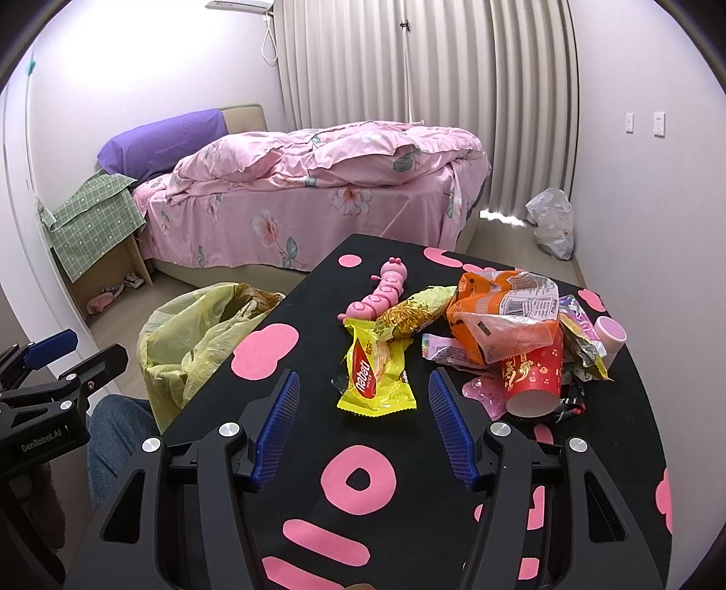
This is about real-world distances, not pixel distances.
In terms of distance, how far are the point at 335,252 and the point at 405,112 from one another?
2.149 m

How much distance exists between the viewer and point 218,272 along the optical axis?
43.49 inches

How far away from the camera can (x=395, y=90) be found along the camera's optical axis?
1.861m

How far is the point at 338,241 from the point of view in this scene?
710 mm

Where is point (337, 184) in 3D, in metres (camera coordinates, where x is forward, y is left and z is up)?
(0.627, 0.063, 0.287)

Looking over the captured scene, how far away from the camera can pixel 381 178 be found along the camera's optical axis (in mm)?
565

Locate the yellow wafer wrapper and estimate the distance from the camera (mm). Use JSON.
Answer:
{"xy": [375, 377], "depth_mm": 255}

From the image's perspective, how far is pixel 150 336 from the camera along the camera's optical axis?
312 millimetres

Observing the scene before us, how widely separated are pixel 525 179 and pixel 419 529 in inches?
93.32

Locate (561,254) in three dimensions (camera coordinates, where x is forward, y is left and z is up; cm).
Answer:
(145.3, -127.0, 32.1)

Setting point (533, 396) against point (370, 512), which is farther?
point (533, 396)

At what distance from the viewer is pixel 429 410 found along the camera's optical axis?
24.0 centimetres

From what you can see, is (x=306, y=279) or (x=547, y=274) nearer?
(x=306, y=279)

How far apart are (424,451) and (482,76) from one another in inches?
94.96

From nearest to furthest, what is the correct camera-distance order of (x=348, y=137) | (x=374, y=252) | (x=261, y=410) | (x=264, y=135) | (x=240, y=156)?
(x=261, y=410), (x=374, y=252), (x=348, y=137), (x=240, y=156), (x=264, y=135)

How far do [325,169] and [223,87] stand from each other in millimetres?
2309

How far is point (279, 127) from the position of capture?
2.459 m

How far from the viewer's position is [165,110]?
1381 mm

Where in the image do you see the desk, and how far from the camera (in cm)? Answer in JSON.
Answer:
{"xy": [291, 454], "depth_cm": 19.9}
